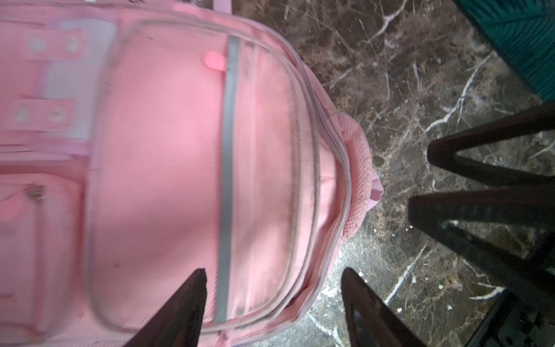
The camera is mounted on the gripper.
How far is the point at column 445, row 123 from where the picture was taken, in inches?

Around 11.8 in.

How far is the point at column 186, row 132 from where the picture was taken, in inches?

Around 5.8 in.

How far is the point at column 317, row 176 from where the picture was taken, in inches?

Around 6.2 in.

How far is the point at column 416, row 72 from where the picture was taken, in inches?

Around 12.0 in.

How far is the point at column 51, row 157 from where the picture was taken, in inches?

Around 5.5 in.

